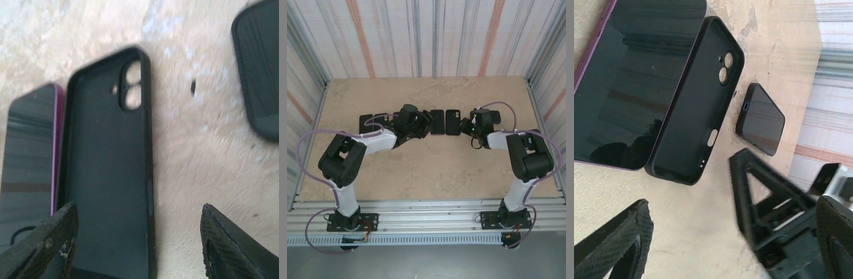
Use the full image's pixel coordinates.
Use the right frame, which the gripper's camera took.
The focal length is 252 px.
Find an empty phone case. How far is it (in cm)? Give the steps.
Position in the image: (696, 99)
Edges: (669, 180), (729, 32)
Size in pixels = √((729 − 669)² + (180 − 32)²) = 160 px
Actual size ≈ 15.0 cm
Distance from the camera = focal length × actual size / size in pixels = 252 × 15.0 / 160 = 23.6 cm
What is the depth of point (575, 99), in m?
0.14
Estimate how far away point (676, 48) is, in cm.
19.0
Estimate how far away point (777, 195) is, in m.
0.21
